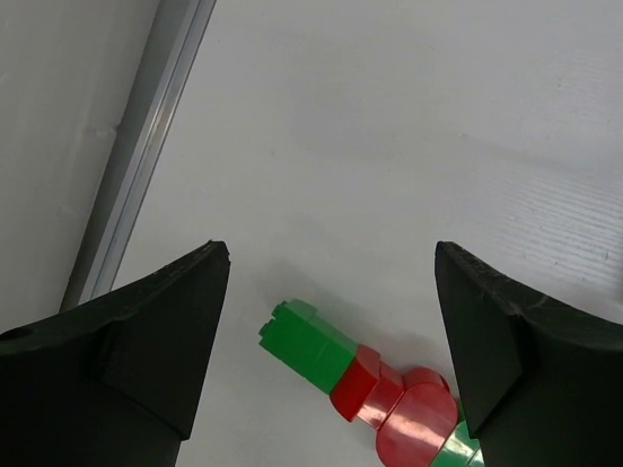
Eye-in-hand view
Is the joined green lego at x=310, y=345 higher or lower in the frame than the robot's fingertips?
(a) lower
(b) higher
a
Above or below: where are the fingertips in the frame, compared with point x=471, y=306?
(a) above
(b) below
a
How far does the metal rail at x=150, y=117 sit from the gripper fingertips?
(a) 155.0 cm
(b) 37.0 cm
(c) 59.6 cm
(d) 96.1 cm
b
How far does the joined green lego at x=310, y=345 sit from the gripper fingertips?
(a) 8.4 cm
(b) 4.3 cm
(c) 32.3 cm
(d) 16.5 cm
d
